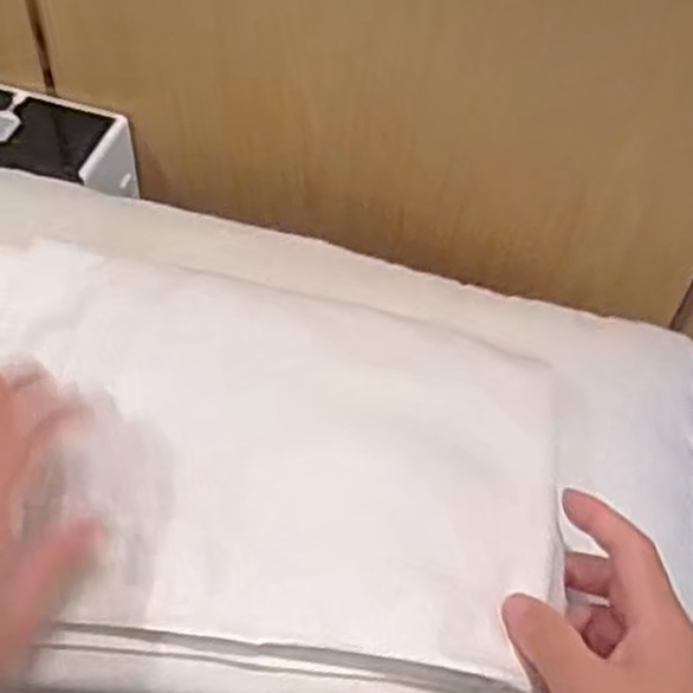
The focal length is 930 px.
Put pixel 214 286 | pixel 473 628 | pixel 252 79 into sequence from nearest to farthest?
pixel 473 628, pixel 214 286, pixel 252 79

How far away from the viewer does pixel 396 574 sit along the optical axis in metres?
0.364

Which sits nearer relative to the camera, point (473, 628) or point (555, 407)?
point (473, 628)

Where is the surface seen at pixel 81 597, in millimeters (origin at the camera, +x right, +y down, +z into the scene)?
(-104, 98, 353)

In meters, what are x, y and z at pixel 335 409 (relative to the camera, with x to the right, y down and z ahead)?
(-0.005, 0.027, 0.398)

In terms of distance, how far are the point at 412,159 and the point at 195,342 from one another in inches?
10.53

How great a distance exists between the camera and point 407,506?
0.381 metres

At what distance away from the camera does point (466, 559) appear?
0.378 metres

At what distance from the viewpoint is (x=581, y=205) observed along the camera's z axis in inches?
24.39

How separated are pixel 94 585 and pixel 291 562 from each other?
0.257 ft

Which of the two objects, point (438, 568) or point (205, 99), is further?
point (205, 99)

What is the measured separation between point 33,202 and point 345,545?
10.85 inches

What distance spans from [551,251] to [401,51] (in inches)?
6.88

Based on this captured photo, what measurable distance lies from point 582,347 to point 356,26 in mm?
233

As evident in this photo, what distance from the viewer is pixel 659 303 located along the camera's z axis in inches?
25.87

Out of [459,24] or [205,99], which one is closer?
[459,24]

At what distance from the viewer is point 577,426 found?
46.2cm

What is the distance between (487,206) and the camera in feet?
2.082

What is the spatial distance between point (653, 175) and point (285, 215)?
0.251m

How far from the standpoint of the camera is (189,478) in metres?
0.376

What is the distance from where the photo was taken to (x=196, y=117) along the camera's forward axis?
64.7cm

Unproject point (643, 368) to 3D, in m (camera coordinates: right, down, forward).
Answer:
(0.167, 0.013, 0.534)

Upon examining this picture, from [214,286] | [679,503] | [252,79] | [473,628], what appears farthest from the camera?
[252,79]
